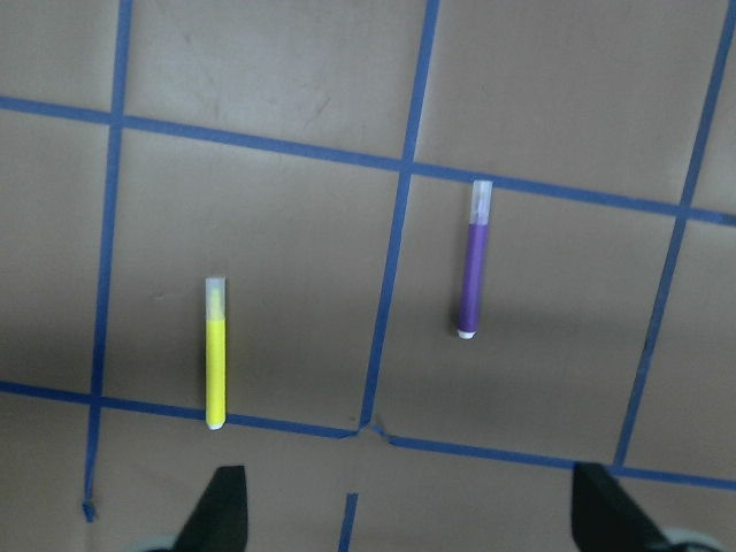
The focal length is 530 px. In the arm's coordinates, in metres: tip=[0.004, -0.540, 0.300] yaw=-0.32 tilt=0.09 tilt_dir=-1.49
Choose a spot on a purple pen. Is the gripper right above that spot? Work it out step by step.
Purple pen: at (481, 186)
Going straight down, the gripper lands at: (373, 281)
Offset right in the image ≈ 0.090 m
Offset up in the image ≈ 0.079 m
Image right, in the arm's axes = (cos(yaw), sin(yaw)) = (cos(-0.32), sin(-0.32)) = (0.949, -0.315)
Image up, in the arm's axes = (-sin(yaw), cos(yaw)) = (0.315, 0.949)
Move = offset right × image right + offset up × image up = 0.090 × (0.949, -0.315) + 0.079 × (0.315, 0.949) = (0.110, 0.047) m
Goal = tip + move = (0.004, -0.540) + (0.110, 0.047) = (0.114, -0.493) m
Length of the move = √(0.110² + 0.047²) = 0.120 m
Lined up (within 0.02 m)? 0.120 ≥ 0.02, so no
